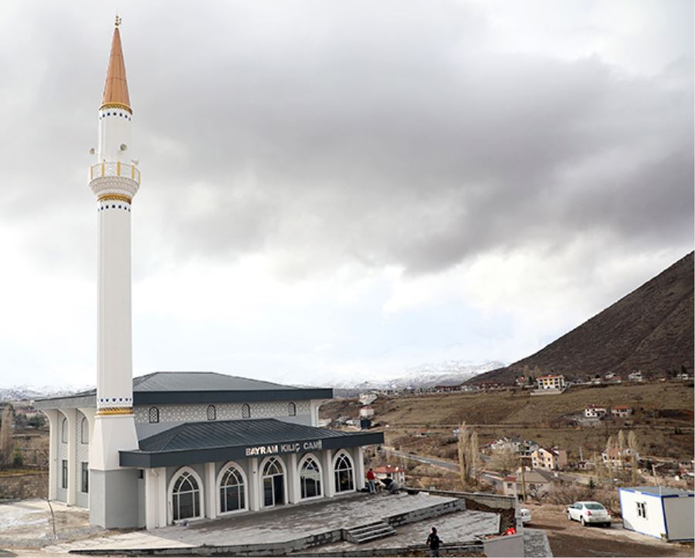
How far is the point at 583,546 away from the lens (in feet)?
69.3

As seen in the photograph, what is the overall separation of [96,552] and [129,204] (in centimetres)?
1283

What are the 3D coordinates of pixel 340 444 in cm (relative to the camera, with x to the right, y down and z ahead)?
(-31, 701, 2575)

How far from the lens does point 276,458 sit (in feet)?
79.6

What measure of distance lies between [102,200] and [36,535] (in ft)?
40.2

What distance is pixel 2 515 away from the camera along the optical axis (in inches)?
960

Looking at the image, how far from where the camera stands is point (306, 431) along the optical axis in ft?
87.4

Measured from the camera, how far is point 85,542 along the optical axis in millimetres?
19188

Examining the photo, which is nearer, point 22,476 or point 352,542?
point 352,542

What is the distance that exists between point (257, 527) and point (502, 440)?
2321 inches

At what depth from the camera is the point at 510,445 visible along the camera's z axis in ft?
210

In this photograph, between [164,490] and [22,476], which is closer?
[164,490]

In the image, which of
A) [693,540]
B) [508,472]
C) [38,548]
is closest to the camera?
[38,548]

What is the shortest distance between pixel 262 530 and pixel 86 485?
32.6 feet

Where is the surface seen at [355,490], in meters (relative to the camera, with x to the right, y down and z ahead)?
(0.36, 9.33, 26.78)

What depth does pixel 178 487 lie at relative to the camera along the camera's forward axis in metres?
21.6

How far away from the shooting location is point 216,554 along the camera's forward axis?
57.4ft

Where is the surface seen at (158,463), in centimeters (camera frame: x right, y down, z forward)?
(-640, 625, 2058)

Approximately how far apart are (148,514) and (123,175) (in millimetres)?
12649

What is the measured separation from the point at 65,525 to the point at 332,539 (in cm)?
1007

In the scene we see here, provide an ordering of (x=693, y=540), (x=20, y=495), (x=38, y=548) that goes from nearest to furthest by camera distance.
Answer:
1. (x=38, y=548)
2. (x=693, y=540)
3. (x=20, y=495)

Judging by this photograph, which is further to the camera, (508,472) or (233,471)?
(508,472)

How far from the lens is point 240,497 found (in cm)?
2302
